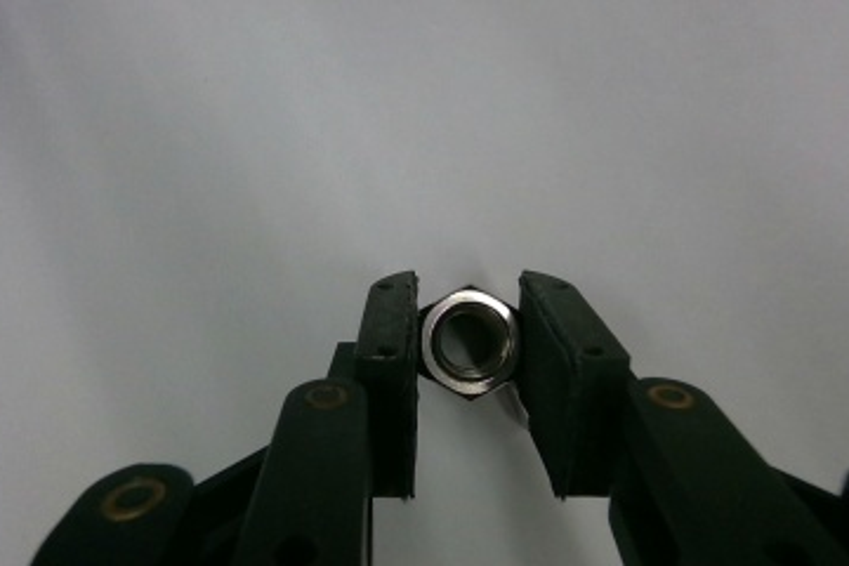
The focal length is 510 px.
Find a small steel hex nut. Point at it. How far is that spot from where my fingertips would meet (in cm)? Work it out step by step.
Where the fingertips would meet: at (466, 312), depth ~ 11.2 cm
Small steel hex nut: at (470, 333), depth ~ 10.5 cm
Ahead = object depth - fingertip depth = 10.5 - 11.2 = -0.7 cm
Right of the fingertips ~ 0.0 cm
Down from the fingertips ~ 0.4 cm
Total distance = sqrt(ahead**2 + right**2 + down**2) = sqrt((-0.7)**2 + 0.0**2 + 0.4**2) = 0.8 cm
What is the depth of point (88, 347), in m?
0.121
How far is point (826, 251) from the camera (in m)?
0.130
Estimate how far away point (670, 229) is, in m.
0.130
